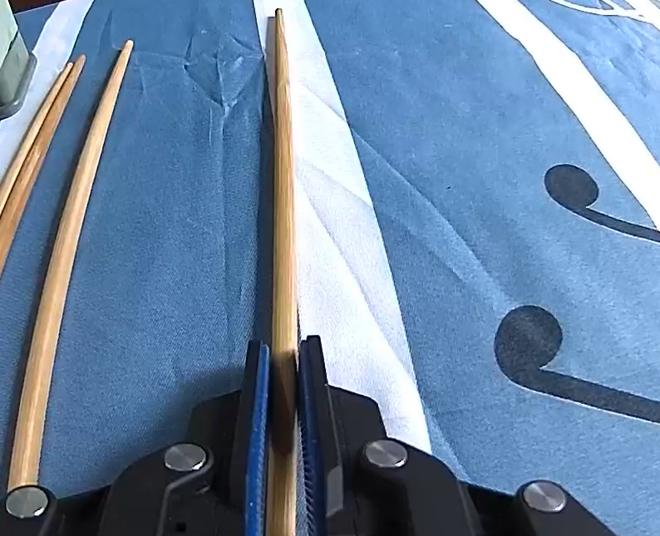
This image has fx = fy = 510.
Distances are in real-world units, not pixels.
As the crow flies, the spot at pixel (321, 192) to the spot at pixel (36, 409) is 11.0cm.
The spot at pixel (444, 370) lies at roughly 13.0cm from the camera.
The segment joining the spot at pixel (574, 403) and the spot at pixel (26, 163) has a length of 20.4cm.
